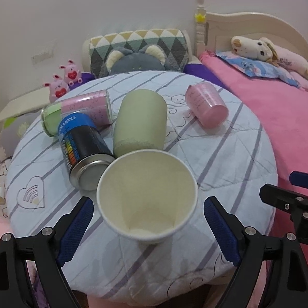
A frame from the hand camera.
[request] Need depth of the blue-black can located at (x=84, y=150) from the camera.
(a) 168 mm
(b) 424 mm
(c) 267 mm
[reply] a
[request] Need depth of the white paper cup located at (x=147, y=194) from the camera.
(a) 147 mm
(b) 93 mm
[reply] a
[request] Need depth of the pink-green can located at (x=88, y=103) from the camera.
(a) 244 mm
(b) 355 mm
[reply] a
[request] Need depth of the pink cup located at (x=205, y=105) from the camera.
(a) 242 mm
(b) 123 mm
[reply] a
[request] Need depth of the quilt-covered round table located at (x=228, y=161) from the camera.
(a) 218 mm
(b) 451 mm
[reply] a
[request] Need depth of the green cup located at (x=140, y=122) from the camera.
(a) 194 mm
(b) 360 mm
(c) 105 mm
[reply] a
